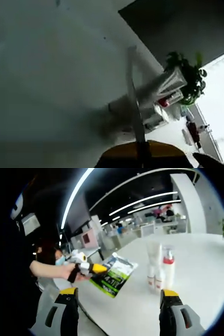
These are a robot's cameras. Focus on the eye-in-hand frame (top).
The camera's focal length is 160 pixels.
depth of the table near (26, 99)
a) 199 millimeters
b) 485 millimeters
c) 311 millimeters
a) 199 millimeters
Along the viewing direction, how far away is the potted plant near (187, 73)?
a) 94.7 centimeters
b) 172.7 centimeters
a) 94.7 centimeters
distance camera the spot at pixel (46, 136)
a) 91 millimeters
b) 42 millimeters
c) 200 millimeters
c) 200 millimeters
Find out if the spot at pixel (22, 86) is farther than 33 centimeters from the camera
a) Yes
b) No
b) No
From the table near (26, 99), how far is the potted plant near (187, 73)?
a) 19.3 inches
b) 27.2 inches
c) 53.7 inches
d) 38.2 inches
d) 38.2 inches
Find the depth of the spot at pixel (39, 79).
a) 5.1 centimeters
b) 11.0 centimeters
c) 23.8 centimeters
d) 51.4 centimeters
c) 23.8 centimeters
